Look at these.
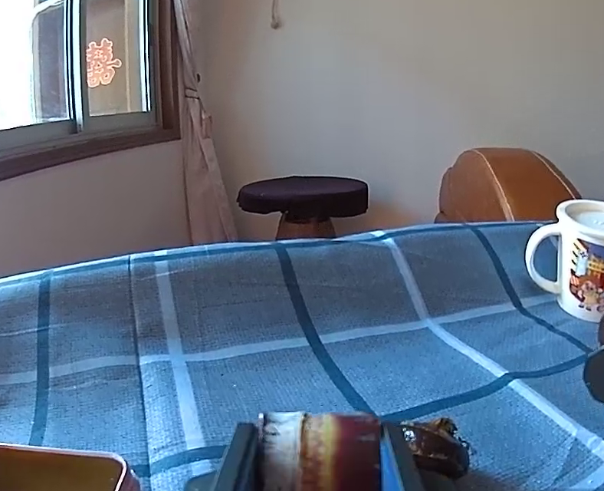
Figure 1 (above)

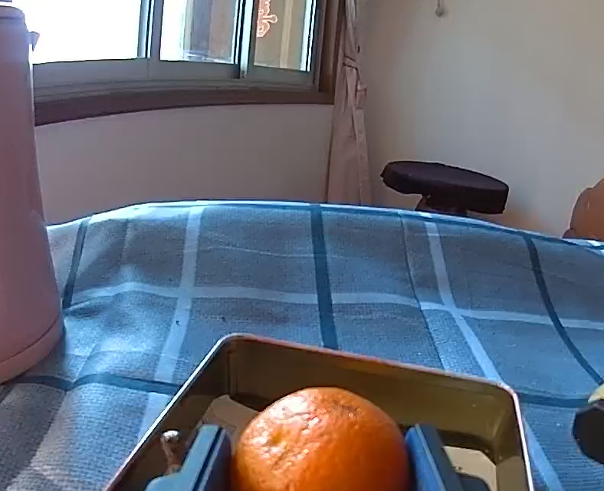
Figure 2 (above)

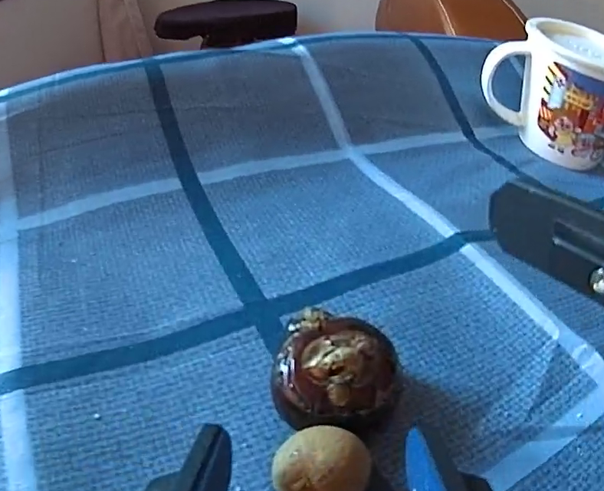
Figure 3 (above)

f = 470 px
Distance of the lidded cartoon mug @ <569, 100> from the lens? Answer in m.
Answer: 0.280
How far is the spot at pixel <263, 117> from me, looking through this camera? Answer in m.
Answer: 0.290
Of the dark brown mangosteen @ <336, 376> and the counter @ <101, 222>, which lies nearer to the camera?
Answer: dark brown mangosteen
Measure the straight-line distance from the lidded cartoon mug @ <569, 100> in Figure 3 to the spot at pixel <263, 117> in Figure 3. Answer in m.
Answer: 0.210
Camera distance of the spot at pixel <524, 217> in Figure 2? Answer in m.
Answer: 2.345
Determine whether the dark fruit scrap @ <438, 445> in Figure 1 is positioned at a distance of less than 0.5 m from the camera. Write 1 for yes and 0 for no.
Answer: 1
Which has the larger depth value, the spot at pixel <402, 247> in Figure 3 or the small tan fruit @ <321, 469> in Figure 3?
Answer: spot at pixel <402, 247> in Figure 3
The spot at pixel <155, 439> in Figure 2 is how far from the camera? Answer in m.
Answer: 0.160
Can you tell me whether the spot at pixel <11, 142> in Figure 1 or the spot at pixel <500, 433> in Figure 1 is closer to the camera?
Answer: spot at pixel <500, 433> in Figure 1
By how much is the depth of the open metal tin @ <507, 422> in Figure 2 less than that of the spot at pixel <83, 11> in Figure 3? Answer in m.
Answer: 1.571
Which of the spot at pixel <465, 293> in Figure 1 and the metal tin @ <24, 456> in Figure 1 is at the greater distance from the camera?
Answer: spot at pixel <465, 293> in Figure 1
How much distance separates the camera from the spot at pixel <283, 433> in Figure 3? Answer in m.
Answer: 0.144
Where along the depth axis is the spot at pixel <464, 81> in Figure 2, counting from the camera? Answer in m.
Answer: 2.309
